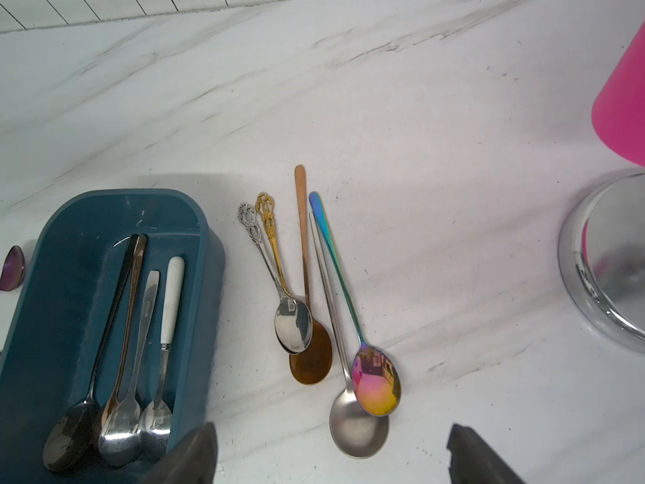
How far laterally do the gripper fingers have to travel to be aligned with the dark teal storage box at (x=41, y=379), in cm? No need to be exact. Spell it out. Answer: Twenty-six centimetres left.
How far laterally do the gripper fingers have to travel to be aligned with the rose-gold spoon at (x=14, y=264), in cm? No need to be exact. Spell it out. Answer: Thirty-six centimetres left.
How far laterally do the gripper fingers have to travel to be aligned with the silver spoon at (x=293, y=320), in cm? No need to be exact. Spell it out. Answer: Four centimetres left.
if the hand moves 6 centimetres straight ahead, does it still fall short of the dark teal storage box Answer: Yes.
